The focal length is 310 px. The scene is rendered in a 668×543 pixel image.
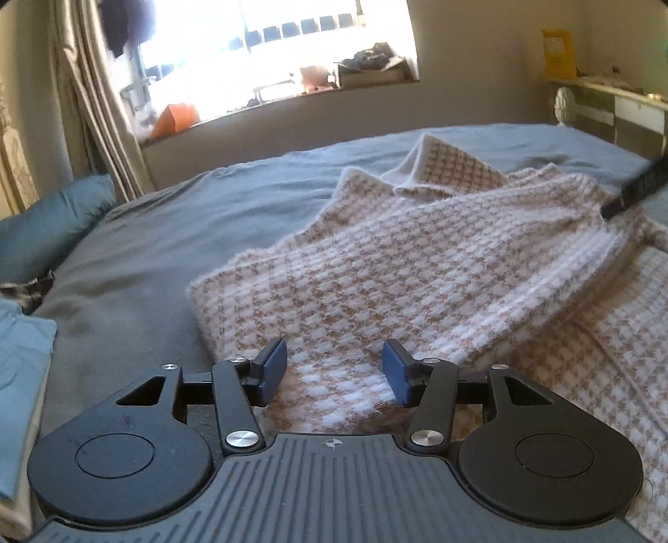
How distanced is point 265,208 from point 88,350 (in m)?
0.296

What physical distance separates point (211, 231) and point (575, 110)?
1.146 m

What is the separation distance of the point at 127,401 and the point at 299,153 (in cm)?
72.8

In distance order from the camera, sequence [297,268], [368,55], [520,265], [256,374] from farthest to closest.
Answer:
[368,55]
[297,268]
[520,265]
[256,374]

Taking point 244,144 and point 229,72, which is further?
point 229,72

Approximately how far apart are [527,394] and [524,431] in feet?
0.080

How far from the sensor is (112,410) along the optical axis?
6.4 cm

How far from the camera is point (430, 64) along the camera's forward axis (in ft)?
3.856

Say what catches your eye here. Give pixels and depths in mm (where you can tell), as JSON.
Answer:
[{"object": "folded light-blue cloth", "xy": [21, 376]}, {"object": "desk", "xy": [618, 109]}, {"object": "teal pillow", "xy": [46, 226]}, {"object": "grey bedspread", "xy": [175, 251], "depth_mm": 380}, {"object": "beige-and-white houndstooth sweater", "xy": [418, 267], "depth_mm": 210}]

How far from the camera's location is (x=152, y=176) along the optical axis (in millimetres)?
1364

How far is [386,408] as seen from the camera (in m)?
0.124

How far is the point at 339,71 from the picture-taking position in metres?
1.306

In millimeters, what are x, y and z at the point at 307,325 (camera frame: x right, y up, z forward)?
(-16, -30, 184)

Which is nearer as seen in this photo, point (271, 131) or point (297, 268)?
point (297, 268)

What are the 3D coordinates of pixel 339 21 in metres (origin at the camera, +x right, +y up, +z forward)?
(0.035, 1.674, 1.570)

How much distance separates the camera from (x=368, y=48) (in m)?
1.521

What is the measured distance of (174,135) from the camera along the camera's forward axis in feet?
4.229

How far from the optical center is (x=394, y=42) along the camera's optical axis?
134.9cm
